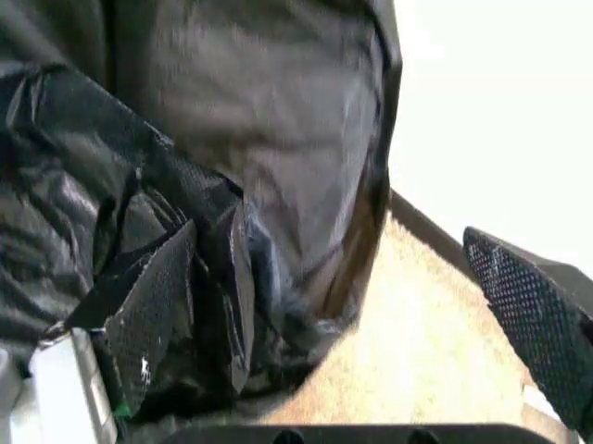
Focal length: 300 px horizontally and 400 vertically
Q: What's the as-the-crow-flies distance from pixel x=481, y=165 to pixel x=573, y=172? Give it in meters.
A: Approximately 0.113 m.
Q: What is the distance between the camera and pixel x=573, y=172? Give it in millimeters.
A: Looks like 420 mm.
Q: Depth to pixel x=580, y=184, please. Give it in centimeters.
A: Approximately 42.7 cm.
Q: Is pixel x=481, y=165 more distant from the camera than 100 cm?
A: no
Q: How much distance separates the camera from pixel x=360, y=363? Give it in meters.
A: The depth is 0.503 m.
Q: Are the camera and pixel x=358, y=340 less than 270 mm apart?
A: no
